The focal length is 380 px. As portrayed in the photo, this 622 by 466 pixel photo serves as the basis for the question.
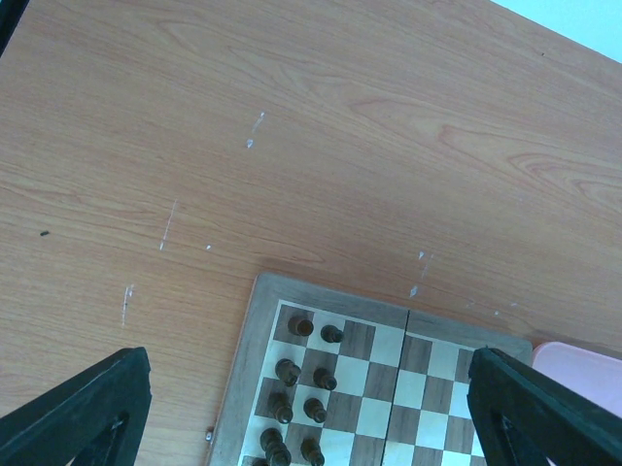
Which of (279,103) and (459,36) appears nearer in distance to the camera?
(279,103)

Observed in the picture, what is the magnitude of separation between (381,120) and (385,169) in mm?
54

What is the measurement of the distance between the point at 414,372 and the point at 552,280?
0.698ft

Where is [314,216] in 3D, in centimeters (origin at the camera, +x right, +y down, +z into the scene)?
(0.7, -1.9, 37.0)

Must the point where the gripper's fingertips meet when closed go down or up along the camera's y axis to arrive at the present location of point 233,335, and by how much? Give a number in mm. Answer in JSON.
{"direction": "down", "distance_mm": 54}

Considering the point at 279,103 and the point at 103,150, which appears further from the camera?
the point at 279,103

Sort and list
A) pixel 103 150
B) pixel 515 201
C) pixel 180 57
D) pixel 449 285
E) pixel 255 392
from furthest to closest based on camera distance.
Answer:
pixel 515 201
pixel 449 285
pixel 180 57
pixel 103 150
pixel 255 392

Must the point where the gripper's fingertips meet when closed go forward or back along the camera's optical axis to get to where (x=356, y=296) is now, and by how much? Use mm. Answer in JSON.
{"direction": "forward", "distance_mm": 247}

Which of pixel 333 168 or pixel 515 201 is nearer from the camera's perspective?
pixel 333 168

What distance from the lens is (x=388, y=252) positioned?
383mm

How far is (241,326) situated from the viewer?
32.5cm

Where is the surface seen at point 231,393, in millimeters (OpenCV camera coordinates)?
(-61, 128, 305)

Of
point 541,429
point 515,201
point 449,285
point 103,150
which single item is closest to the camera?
point 541,429

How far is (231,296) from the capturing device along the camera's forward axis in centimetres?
34.0

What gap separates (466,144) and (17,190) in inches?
17.31

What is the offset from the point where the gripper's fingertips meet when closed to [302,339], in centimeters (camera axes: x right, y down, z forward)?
(-0.5, 5.5, 23.0)

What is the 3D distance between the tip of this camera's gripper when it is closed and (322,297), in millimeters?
240

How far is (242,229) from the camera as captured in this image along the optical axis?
351 mm

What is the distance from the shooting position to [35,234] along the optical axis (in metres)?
0.309

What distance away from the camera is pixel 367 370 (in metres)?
0.334

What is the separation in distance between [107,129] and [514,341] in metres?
0.436

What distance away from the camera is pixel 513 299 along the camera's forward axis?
1.350 feet

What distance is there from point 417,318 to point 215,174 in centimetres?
23.1

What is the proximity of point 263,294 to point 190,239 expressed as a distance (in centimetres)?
8.3

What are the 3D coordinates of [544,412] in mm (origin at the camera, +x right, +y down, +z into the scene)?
(42, 31, 66)

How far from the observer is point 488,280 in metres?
0.407

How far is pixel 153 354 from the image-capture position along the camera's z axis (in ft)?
1.040
